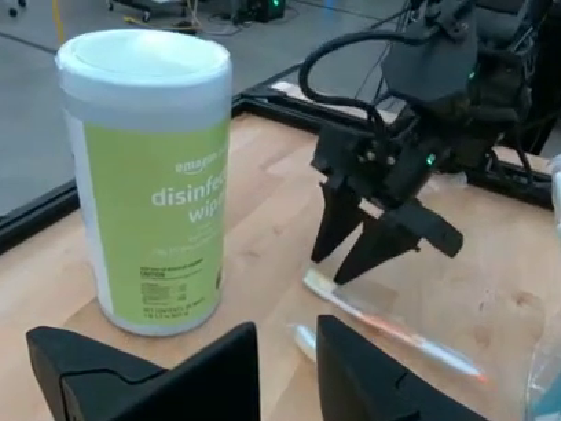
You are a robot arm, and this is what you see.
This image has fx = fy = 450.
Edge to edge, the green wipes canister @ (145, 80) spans 0.10 meters.
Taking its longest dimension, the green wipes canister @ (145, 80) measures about 0.23 meters.
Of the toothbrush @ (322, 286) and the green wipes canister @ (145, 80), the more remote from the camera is the toothbrush.
